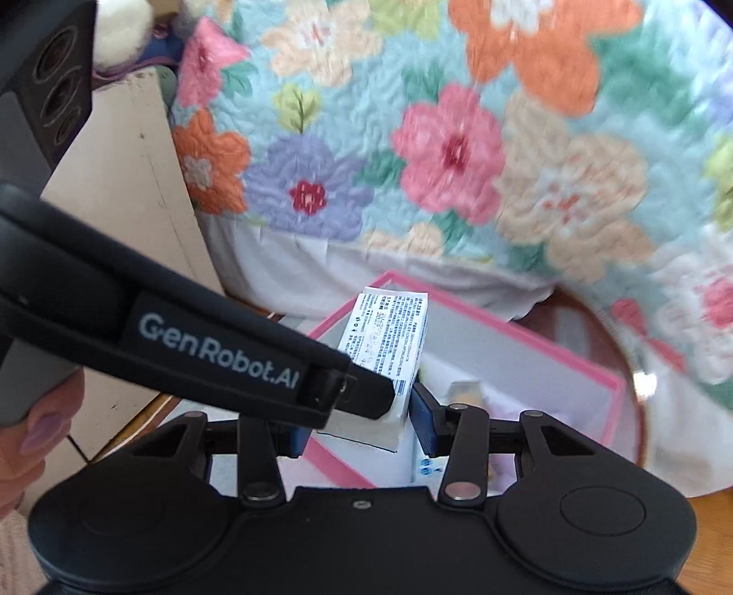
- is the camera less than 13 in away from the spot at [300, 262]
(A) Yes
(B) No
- B
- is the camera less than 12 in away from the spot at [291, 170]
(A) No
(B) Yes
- A
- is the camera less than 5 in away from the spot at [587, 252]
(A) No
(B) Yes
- A
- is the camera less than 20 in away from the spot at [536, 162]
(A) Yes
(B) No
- A
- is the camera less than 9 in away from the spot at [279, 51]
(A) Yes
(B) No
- B
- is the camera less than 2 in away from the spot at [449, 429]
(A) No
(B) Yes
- A
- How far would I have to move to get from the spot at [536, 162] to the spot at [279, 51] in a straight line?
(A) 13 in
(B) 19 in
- A
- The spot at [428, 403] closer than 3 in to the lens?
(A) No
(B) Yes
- A
